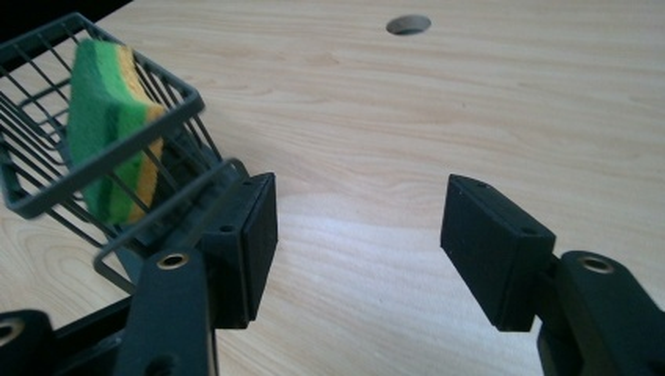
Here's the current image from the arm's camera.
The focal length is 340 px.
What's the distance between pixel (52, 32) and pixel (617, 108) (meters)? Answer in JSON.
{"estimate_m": 0.451}
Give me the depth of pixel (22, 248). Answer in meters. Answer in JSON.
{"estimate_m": 0.266}
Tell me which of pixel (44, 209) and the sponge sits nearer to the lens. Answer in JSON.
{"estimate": "pixel (44, 209)"}
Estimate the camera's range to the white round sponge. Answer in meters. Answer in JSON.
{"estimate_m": null}
